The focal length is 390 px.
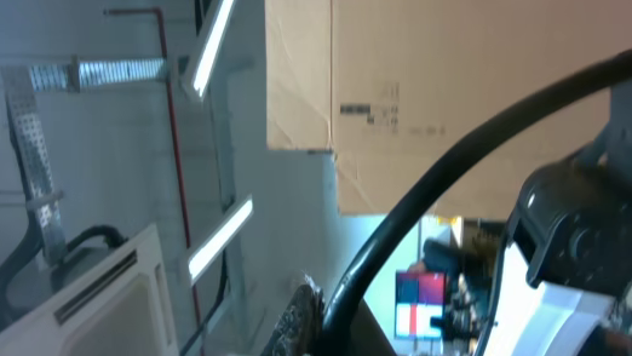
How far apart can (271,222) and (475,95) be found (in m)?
2.863

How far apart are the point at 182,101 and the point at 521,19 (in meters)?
2.719

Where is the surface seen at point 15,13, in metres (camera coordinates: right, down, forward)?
(-1.510, -0.827, 2.017)

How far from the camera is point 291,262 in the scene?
355.1 cm

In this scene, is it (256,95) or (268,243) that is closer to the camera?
(256,95)

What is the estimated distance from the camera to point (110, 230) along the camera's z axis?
2160mm

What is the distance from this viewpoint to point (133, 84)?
109.59 inches

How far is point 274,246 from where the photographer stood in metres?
3.540

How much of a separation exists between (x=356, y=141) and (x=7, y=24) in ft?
6.778

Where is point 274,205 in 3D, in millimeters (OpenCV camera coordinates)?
(-357, 234, 3459)

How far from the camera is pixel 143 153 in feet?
9.546

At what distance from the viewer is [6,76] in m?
1.568

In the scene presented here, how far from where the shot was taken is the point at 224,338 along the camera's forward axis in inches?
126.88

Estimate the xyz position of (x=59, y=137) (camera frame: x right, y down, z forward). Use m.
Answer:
(-1.432, -0.229, 2.264)

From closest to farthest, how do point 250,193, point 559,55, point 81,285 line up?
point 559,55 < point 81,285 < point 250,193

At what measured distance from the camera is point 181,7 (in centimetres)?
306.8

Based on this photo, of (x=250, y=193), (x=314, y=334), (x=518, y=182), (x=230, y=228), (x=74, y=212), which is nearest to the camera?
(x=314, y=334)

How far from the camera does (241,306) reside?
11.777 feet

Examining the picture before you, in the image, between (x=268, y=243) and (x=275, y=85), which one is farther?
(x=268, y=243)

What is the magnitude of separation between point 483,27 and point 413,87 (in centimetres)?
17.8

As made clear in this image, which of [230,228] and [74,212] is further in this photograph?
[230,228]

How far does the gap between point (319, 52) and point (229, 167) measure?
8.759ft

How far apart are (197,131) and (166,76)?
0.560 m
